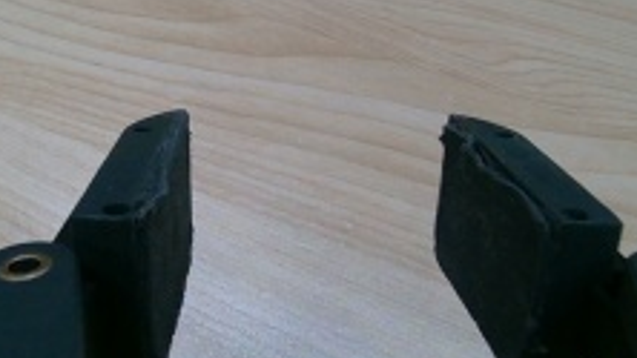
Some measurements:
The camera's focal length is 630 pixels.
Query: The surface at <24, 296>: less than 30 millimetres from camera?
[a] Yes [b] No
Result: [b] No
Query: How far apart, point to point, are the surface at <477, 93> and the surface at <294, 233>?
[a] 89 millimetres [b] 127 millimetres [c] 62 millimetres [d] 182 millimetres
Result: [a] 89 millimetres
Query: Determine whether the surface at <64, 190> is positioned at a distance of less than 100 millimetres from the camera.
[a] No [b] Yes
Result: [a] No
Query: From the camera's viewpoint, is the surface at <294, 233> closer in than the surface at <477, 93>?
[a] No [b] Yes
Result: [b] Yes
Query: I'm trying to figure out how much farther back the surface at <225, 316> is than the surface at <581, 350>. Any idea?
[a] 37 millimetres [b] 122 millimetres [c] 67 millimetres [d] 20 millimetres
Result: [c] 67 millimetres
